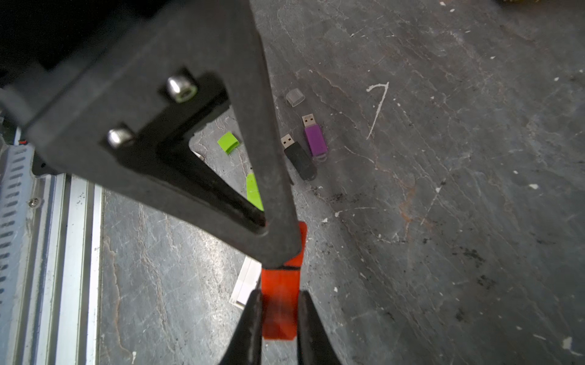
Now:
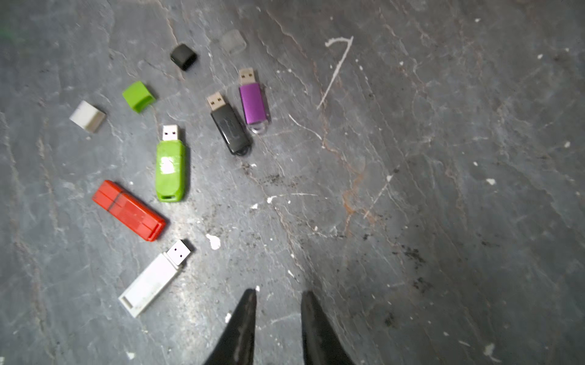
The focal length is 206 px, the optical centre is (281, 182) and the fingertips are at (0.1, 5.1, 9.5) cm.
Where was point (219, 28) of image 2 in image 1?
[282, 88]
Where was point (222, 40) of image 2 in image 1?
[286, 96]
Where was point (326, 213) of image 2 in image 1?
[387, 222]
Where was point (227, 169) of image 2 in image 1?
[299, 192]
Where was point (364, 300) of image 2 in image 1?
[433, 298]
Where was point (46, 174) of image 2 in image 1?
[163, 205]
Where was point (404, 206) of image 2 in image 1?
[455, 212]
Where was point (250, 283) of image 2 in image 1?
[329, 284]
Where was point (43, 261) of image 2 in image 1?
[163, 272]
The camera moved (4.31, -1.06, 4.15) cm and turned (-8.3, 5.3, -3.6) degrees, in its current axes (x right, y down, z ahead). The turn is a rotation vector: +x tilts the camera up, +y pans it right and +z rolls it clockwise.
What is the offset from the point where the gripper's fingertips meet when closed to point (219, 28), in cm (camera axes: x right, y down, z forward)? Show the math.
Same point in image 1: (282, 88)
Lens distortion: small
Corrected for the turn = (282, 88) rotated by (8.3, -5.3, 3.6) degrees = (270, 48)
Parallax in x = 270 - 219 = 51 px
Pixels from centre = 270 - 281 = -11 px
Depth = (focal length * move right - pixels from centre * move ahead) / parallax = (206 * 4.31 - (-11) * 4.15) / 51 = (887.86 - (-45.65)) / 51 = 933.51 / 51 = 18.3 cm
Right of the camera: about -5.6 cm
Down from the camera: about -12.8 cm
Offset = (right, down, depth) - fingertips = (-5.6, -12.8, 18.3) - (0.1, 5.1, 9.5) = (-5.7, -17.9, 8.8) cm
Between the fingers? no
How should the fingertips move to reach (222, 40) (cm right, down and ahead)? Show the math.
Same point in image 1: (286, 96)
Lens distortion: small
Corrected for the turn = (286, 96) rotated by (8.3, -5.3, 3.6) degrees = (273, 58)
Parallax in x = 273 - 222 = 51 px
Pixels from centre = 273 - 281 = -8 px
Depth = (focal length * move right - pixels from centre * move ahead) / parallax = (206 * 4.31 - (-8) * 4.15) / 51 = (887.86 - (-33.2)) / 51 = 921.06 / 51 = 18.1 cm
Right of the camera: about -5.2 cm
Down from the camera: about -11.7 cm
Offset = (right, down, depth) - fingertips = (-5.2, -11.7, 18.1) - (0.1, 5.1, 9.5) = (-5.3, -16.8, 8.6) cm
Between the fingers? no
